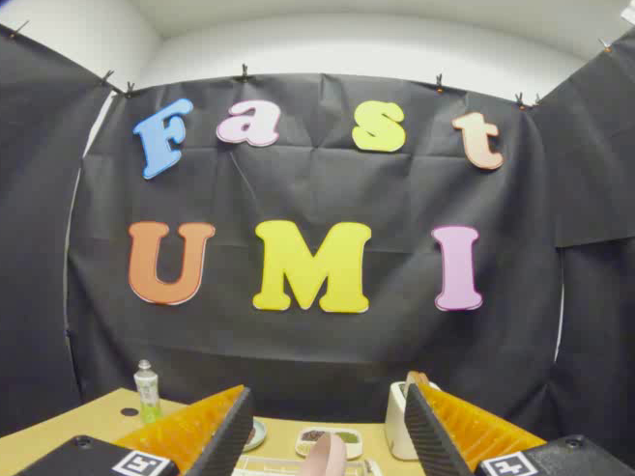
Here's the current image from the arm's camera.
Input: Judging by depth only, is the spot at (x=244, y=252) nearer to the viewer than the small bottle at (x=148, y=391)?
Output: no
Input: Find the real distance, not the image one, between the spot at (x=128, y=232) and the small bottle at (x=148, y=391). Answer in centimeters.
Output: about 61.2 cm
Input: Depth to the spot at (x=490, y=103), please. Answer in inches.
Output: about 42.1 in
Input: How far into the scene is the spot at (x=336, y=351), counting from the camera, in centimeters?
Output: about 86.4 cm
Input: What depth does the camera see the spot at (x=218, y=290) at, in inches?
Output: about 35.4 in
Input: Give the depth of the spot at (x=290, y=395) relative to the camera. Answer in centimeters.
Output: about 83.2 cm
